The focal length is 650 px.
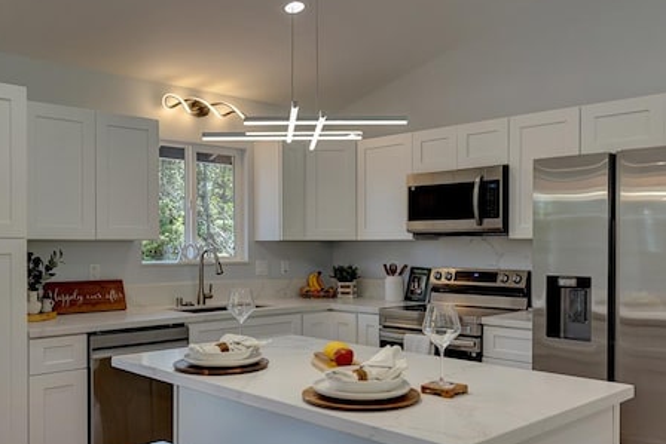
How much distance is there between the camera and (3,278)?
3.23m

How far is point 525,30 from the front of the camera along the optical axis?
14.5ft

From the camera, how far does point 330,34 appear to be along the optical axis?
4.28 metres

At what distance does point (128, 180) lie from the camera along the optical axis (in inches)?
160

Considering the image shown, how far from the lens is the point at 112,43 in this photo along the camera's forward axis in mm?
3921

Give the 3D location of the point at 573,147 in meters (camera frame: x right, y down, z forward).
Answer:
(1.35, -0.42, 3.67)

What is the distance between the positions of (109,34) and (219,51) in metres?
0.70

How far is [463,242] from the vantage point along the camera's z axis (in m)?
4.69

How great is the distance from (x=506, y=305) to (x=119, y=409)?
249 cm

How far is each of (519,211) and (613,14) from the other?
4.31 ft

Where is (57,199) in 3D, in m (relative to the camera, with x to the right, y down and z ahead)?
(-1.56, -0.12, 3.72)

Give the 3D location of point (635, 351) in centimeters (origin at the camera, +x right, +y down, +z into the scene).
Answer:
(140, 60, 299)

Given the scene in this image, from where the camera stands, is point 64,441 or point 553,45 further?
point 553,45

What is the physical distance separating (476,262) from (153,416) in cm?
239

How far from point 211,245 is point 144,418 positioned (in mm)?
1565

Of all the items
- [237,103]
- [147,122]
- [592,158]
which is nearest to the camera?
[592,158]

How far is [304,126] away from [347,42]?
195 centimetres

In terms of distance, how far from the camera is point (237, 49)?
4.26 metres

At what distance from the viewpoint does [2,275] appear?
10.6 ft

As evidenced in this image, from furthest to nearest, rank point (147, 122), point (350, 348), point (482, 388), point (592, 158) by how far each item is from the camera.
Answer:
point (147, 122) > point (592, 158) > point (350, 348) > point (482, 388)

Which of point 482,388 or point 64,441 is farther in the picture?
point 64,441

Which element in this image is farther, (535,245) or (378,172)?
(378,172)

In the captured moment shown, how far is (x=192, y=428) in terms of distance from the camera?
2561 mm
